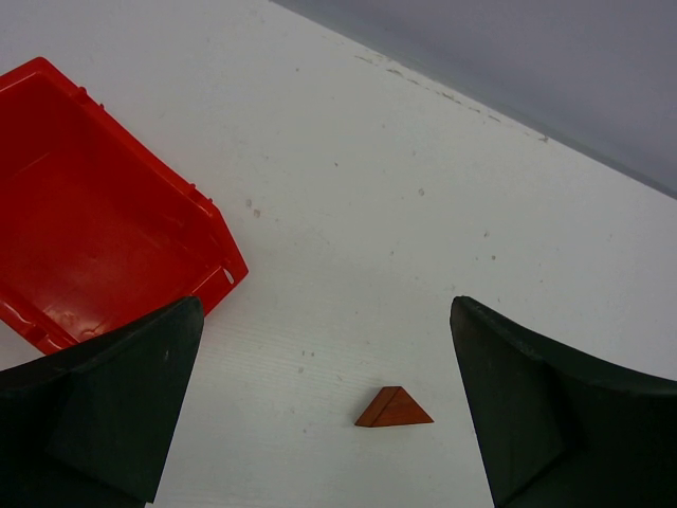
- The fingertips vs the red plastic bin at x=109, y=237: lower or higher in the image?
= lower
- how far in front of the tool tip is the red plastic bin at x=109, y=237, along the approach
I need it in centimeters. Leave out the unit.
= 13.5
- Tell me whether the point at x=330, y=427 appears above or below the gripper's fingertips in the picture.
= below
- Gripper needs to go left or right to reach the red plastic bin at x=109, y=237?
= left
